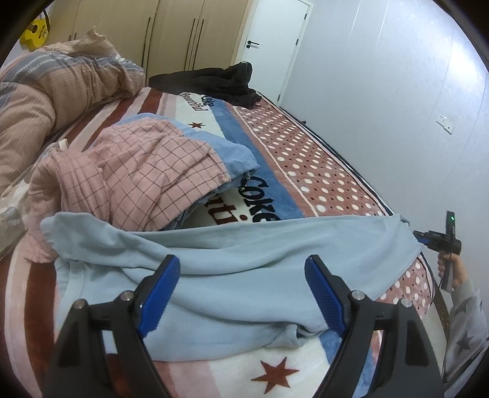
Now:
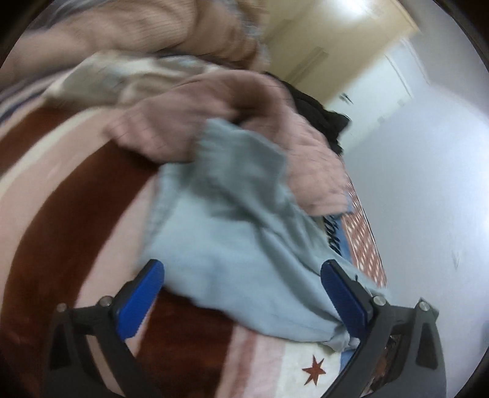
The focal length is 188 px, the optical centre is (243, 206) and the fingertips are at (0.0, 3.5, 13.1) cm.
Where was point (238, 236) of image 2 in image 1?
[110, 286]
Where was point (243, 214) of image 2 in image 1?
[105, 267]
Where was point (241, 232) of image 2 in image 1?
[110, 282]
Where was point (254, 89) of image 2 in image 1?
[45, 175]
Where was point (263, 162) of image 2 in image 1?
[75, 227]
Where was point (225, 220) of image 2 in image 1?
[100, 279]
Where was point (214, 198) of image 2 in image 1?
[84, 267]
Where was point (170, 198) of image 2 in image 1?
[64, 284]
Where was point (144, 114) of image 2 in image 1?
[31, 235]
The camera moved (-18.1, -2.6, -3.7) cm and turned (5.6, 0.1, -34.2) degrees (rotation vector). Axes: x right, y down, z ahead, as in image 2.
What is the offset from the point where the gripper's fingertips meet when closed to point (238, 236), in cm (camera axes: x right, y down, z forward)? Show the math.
In image 1: (110, 286)
Lens distortion: too large to triangulate
Depth ≈ 18.9 cm
Right of the camera = (x - centre x) × depth / focal length = (238 - 243) × 18.9 / 188 = -0.5 cm
Down from the camera = (y - centre y) × depth / focal length = (236 - 206) × 18.9 / 188 = 3.0 cm
Offset = (right, down, depth) - fingertips = (-0.5, 3.0, 18.9) - (0.0, 3.5, 13.1) = (-0.5, -0.5, 5.8) cm
Would closing now pinch that exact spot? no
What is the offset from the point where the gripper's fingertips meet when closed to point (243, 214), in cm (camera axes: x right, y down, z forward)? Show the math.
In image 1: (105, 267)
Lens distortion: too large to triangulate
Depth ≈ 20.4 cm
Right of the camera = (x - centre x) × depth / focal length = (243 - 243) × 20.4 / 188 = 0.0 cm
Down from the camera = (y - centre y) × depth / focal length = (214 - 206) × 20.4 / 188 = 0.9 cm
Offset = (right, down, depth) - fingertips = (0.0, 0.9, 20.4) - (0.0, 3.5, 13.1) = (0.0, -2.6, 7.3) cm
Would closing now pinch that exact spot? no
